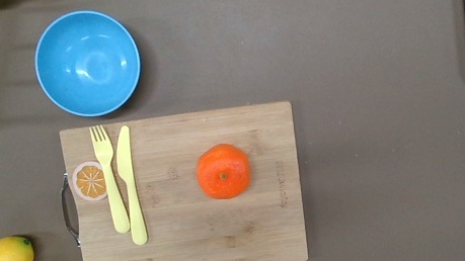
### Would a ruler show the orange at (223, 165) as wider than 30 millimetres? True or false?
true

### 200 millimetres wide hole, the blue bowl pass or not
True or false?
true

### The orange at (223, 165) is how far from the camera?
500 millimetres

